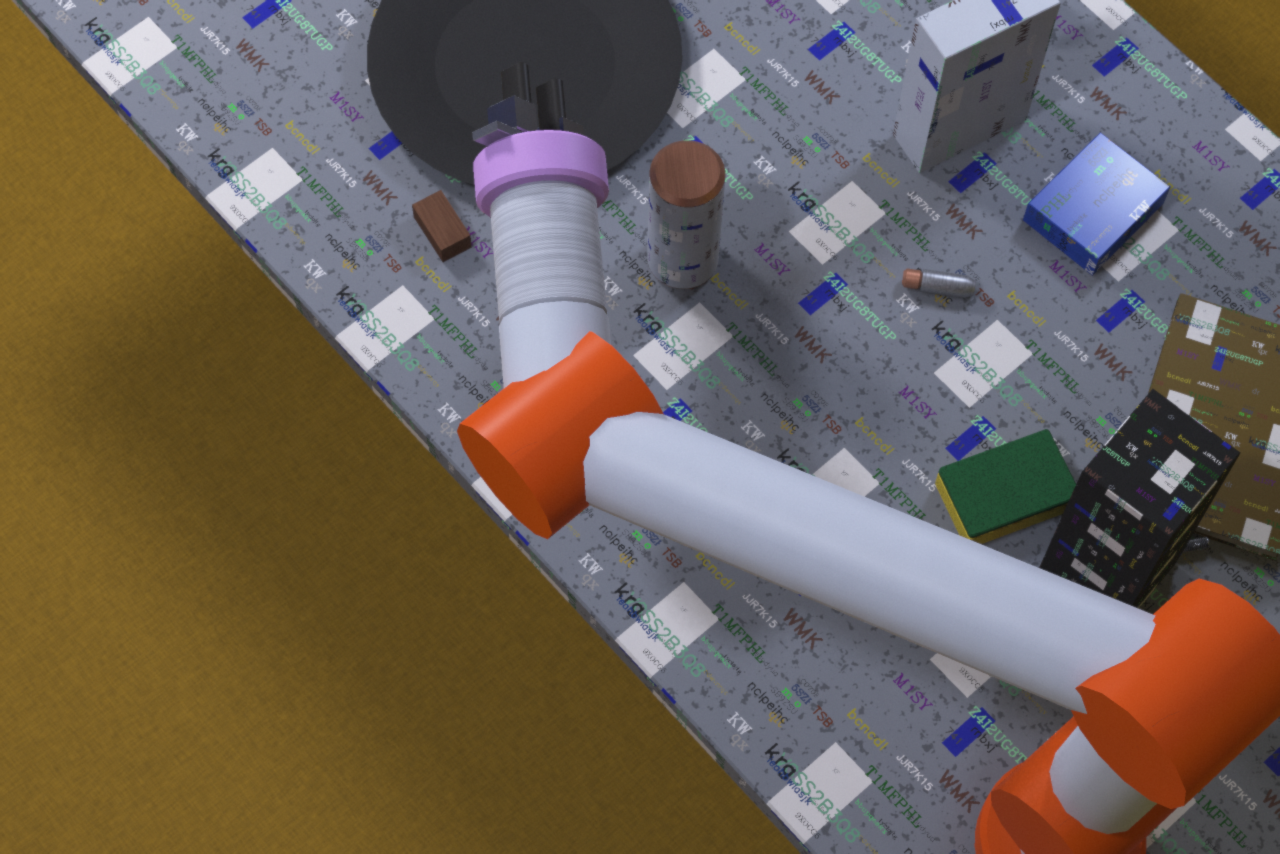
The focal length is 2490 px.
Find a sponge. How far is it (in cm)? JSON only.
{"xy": [1006, 487], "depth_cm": 175.3}
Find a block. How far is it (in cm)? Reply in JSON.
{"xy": [441, 226], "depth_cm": 184.1}
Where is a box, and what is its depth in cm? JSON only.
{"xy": [1096, 203], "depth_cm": 184.6}
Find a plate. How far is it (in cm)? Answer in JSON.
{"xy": [474, 40], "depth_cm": 192.5}
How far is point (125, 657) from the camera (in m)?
2.398
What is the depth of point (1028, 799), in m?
1.518
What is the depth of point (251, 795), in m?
2.344
